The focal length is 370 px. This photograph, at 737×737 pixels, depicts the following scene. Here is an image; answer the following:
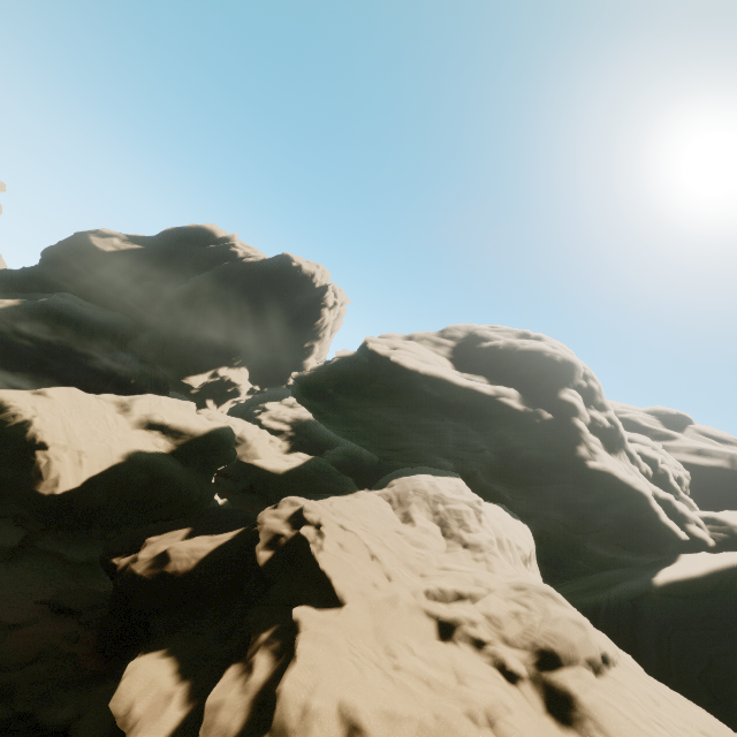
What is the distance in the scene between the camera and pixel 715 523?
3344cm

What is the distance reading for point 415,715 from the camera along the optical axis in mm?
7004

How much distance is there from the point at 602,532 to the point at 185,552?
32672 millimetres

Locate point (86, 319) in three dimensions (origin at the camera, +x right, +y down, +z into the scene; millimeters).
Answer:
(-32879, -5715, 43031)

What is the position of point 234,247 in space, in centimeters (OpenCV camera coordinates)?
(-2270, -2055, 6234)

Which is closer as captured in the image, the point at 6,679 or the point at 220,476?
the point at 6,679

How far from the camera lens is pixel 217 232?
6900 centimetres

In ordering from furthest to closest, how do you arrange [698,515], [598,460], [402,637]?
1. [698,515]
2. [598,460]
3. [402,637]

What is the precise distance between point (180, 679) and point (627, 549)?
116 ft

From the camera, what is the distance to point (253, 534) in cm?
1187

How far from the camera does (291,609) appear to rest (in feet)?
30.6

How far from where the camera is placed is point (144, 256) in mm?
58469

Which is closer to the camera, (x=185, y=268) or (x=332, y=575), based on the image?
(x=332, y=575)

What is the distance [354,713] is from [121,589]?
8010 mm

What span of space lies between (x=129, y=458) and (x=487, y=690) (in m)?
21.8

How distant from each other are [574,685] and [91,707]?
37.3 ft

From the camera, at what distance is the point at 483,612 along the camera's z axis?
10.0m

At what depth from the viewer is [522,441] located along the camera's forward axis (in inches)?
1081

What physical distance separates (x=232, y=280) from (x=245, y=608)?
162ft

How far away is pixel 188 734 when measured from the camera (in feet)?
22.3

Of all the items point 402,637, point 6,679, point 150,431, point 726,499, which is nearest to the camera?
point 402,637

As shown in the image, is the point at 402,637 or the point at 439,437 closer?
the point at 402,637

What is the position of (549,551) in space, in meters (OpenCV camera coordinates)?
(16.17, 16.27, 32.84)
